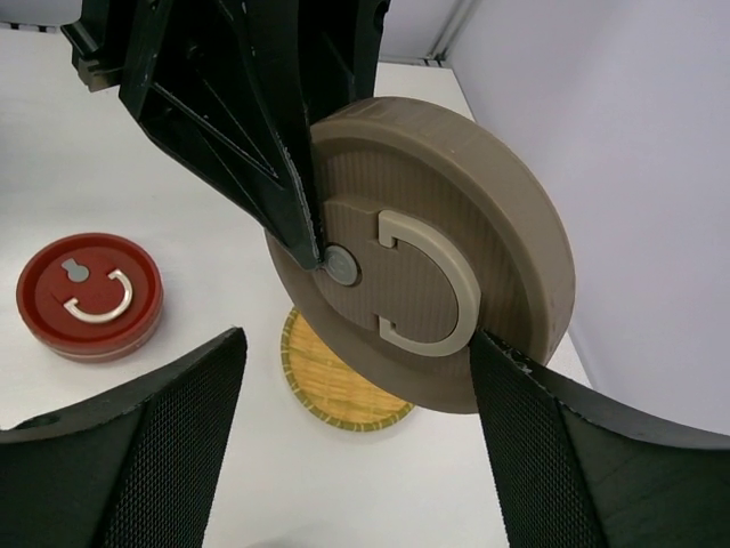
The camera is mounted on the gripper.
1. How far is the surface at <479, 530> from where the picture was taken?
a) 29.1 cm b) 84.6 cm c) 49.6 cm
c
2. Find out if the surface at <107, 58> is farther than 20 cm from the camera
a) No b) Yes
a
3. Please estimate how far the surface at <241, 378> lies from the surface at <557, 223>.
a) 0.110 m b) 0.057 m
a
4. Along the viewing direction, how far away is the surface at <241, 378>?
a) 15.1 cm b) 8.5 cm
a
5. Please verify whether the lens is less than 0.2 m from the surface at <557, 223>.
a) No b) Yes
b
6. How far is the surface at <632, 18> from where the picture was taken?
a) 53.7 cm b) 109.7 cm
a
